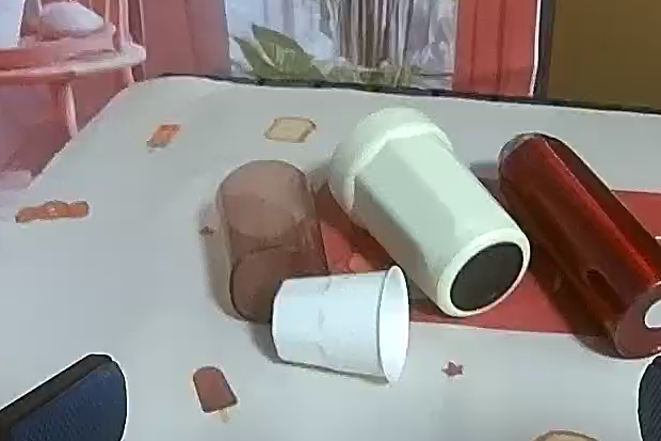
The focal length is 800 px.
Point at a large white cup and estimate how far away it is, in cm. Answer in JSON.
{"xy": [396, 170], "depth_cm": 52.3}
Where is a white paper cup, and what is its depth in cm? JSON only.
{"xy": [349, 325], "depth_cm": 43.9}
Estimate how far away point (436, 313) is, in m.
0.512
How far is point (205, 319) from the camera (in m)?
0.505
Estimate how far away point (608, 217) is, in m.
0.511
